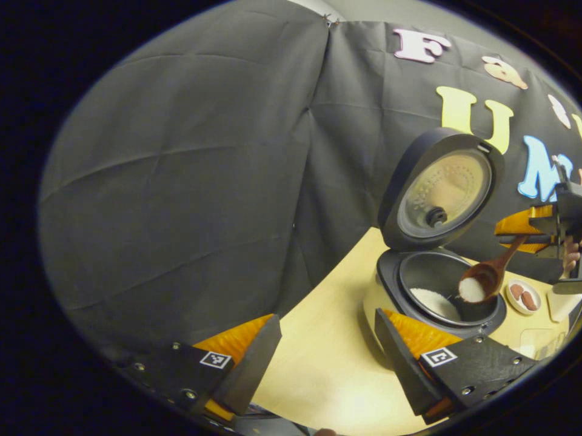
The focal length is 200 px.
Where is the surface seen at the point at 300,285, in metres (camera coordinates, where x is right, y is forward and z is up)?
(0.042, 1.044, -0.435)

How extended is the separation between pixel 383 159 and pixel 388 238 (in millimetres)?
500

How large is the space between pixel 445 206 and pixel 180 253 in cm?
71.8

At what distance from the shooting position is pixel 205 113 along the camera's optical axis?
1.531ft

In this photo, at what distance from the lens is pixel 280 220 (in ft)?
2.603

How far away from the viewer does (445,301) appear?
294mm

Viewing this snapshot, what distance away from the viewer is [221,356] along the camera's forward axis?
0.229ft

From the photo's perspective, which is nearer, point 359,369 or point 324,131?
point 359,369

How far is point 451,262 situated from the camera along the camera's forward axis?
29.3cm

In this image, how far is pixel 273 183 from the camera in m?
0.717

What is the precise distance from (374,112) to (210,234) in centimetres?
78.9

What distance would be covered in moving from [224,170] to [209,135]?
0.139 metres

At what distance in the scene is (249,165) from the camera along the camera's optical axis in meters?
0.630

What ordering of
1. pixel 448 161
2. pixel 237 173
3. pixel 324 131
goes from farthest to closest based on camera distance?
pixel 324 131, pixel 237 173, pixel 448 161

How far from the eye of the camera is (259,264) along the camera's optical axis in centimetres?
77.6

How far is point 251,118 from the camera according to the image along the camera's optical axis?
1.865 feet

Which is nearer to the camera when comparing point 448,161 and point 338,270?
point 448,161

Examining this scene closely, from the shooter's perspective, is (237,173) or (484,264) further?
(237,173)

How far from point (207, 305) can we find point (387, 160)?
954 millimetres

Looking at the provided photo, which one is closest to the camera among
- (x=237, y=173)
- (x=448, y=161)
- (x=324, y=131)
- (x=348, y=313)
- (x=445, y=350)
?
(x=445, y=350)

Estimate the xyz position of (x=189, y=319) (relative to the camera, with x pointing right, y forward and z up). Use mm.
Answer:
(-429, 594, -439)

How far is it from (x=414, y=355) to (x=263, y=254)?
0.748 meters

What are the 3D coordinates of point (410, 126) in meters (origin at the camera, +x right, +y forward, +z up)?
(0.426, 0.550, 0.401)
